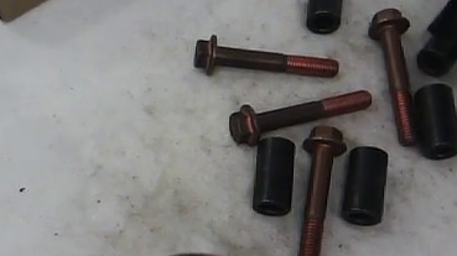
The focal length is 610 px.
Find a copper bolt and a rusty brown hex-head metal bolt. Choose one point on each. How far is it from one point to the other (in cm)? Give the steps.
Copper bolt: pixel (211, 56), depth ~ 30.8 cm
Rusty brown hex-head metal bolt: pixel (323, 144), depth ~ 29.0 cm
Difference in the image plane ~ 6.9 cm
Depth difference = 30.8 - 29.0 = 1.8 cm
Distance = sqrt(difference in the image plane**2 + depth difference**2) = sqrt(6.9**2 + 1.8**2) = 7.1 cm
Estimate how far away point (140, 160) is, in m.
0.294
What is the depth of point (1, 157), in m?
0.290
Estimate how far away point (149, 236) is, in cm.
27.8
